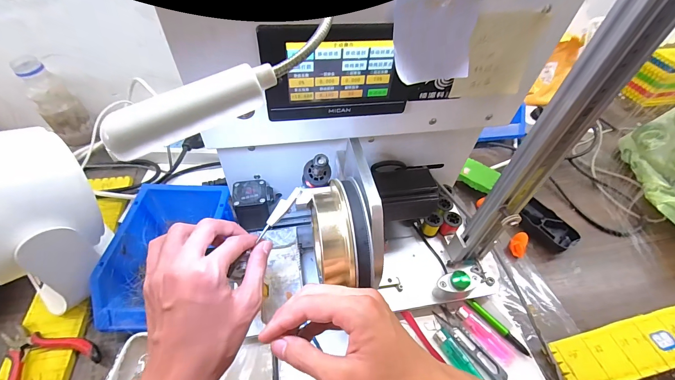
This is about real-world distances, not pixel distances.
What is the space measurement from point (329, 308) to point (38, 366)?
14.30 inches

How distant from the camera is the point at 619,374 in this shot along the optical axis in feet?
1.161

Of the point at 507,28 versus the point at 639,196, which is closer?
the point at 507,28

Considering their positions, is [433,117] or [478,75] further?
[433,117]

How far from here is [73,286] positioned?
33.3 centimetres

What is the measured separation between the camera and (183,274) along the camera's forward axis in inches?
8.60

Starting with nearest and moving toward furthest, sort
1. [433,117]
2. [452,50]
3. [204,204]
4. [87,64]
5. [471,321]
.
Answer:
1. [452,50]
2. [433,117]
3. [471,321]
4. [204,204]
5. [87,64]

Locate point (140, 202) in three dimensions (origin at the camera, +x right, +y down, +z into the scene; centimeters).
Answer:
(-25.9, 1.6, 39.4)

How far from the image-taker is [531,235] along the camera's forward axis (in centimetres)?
48.3

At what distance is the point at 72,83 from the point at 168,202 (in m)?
0.314

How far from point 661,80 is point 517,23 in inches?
30.72

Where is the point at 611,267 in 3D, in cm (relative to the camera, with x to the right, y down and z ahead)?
(42.3, 11.9, 46.1)

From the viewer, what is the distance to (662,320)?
1.301 ft

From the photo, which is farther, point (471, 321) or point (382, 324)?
point (471, 321)

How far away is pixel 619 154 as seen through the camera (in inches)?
24.24

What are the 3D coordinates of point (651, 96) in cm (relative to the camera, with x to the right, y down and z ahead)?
(77.9, -23.2, 74.3)

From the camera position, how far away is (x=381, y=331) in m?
0.196

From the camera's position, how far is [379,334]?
19.5cm

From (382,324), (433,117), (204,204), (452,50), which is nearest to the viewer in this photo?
(382,324)

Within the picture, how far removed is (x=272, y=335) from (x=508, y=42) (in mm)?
325

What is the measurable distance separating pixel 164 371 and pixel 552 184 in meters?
0.645

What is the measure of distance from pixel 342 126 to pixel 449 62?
0.122 metres

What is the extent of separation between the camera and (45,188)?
0.930 ft
